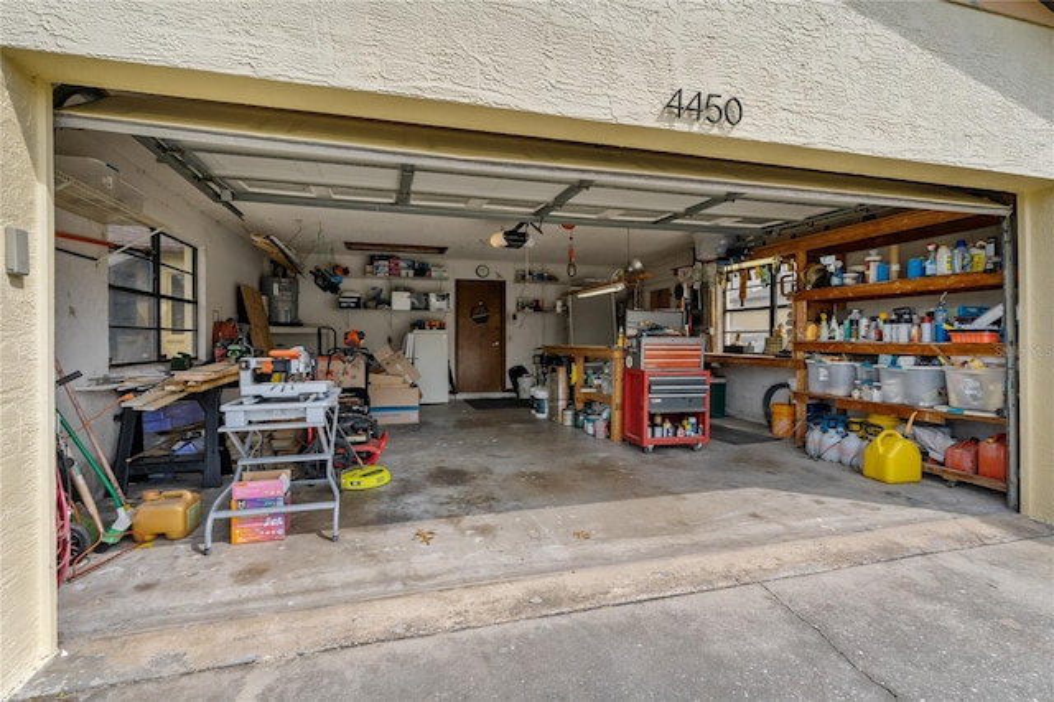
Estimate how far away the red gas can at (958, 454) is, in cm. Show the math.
Edges: (968, 439), (968, 474)
Real size: about 27.9 cm
Size in pixels = 474 - 439 = 35 px
Focal length: about 470 px
Depth = focal length * real size / size in pixels = 470 * 27.9 / 35 = 374.7 cm
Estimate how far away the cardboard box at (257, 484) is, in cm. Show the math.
Edges: (232, 486), (290, 482)
Real size: about 33.8 cm
Size in pixels = sqrt((290 - 232)^2 + (486 - 482)^2) = 58 px
Depth = focal length * real size / size in pixels = 470 * 33.8 / 58 = 273.9 cm
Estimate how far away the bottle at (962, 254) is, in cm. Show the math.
Edges: (960, 239), (962, 272)
Real size: about 26.5 cm
Size in pixels = sqrt((962 - 960)^2 + (272 - 239)^2) = 33 px
Depth = focal length * real size / size in pixels = 470 * 26.5 / 33 = 377.4 cm
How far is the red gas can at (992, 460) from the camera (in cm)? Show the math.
Edges: (998, 433), (998, 481)
Real size: about 35.7 cm
Size in pixels = 481 - 433 = 48 px
Depth = focal length * real size / size in pixels = 470 * 35.7 / 48 = 349.6 cm
